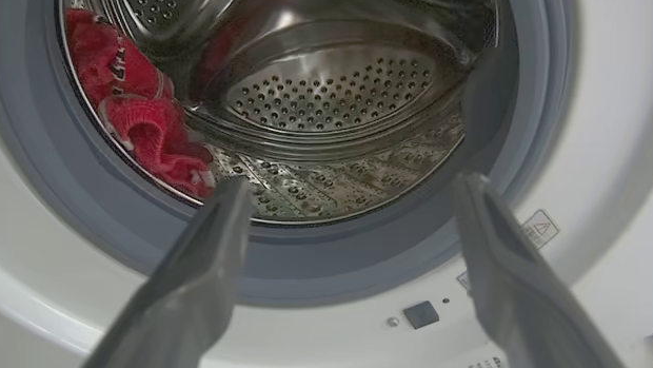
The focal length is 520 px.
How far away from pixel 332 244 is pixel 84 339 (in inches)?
7.84

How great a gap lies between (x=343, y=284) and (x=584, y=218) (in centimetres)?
17.7

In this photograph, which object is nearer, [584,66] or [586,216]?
[584,66]

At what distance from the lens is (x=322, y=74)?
724mm

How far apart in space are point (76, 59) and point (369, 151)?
43.2 centimetres

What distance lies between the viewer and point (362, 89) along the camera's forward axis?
73.8cm

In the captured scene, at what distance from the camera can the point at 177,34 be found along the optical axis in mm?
691

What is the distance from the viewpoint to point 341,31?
2.254 feet

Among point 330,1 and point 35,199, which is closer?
point 35,199

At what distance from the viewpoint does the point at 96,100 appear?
43.1 cm

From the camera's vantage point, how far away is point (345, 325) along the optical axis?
41.7 cm

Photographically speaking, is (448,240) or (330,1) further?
(330,1)

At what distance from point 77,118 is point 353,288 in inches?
9.43

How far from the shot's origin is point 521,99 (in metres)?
0.303

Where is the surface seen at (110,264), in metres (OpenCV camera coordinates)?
(-0.155, 0.058, 0.387)

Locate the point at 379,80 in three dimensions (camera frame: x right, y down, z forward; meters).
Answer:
(0.075, -0.147, 0.731)

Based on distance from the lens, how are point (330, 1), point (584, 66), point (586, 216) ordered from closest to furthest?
point (584, 66), point (586, 216), point (330, 1)

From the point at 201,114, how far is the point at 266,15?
0.580 feet

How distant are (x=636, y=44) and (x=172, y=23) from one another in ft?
1.867

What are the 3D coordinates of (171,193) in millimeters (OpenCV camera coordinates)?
(-130, 8, 447)

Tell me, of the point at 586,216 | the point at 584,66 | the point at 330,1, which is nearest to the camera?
the point at 584,66

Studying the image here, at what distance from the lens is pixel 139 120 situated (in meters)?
0.402

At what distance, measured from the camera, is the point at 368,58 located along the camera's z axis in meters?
0.711
